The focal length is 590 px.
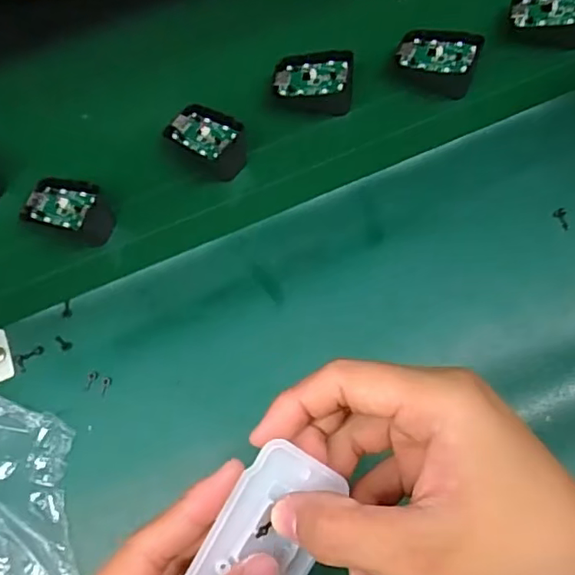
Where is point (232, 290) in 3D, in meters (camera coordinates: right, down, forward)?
(-0.042, 0.002, 0.449)

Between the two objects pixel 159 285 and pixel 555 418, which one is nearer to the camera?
pixel 555 418

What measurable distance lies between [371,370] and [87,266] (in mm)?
322

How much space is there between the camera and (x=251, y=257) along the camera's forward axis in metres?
0.458

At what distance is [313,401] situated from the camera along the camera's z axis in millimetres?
224

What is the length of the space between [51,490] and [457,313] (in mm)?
317

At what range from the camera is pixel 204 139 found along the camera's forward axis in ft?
1.565

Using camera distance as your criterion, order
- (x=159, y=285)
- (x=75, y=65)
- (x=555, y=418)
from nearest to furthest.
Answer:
1. (x=555, y=418)
2. (x=159, y=285)
3. (x=75, y=65)

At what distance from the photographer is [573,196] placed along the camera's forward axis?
1.515ft

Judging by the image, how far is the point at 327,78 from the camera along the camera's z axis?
19.21 inches

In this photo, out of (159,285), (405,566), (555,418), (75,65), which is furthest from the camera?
(75,65)

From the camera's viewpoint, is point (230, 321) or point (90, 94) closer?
point (230, 321)

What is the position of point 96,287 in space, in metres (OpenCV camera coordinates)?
(-0.150, 0.000, 0.461)

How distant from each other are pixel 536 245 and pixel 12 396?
411 millimetres

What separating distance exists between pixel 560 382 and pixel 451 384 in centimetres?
24.6

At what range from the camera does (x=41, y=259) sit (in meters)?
0.478

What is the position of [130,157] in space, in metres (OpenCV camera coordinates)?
(-0.136, -0.113, 0.513)

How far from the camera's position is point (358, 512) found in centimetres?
20.1

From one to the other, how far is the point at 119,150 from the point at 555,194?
36.6 centimetres

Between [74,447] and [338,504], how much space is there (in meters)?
0.274

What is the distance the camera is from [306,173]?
48.6cm

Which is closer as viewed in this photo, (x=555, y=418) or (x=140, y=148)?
(x=555, y=418)

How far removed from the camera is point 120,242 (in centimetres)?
47.9
